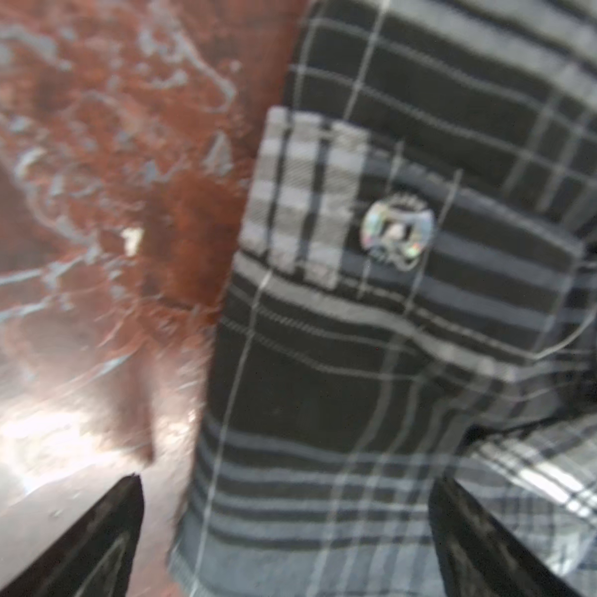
To center the grey plaid shirt located at column 481, row 367 on the gripper's axis, what sideways and vertical motion is required? Answer: The move is 4.3 cm right and 4.1 cm up.
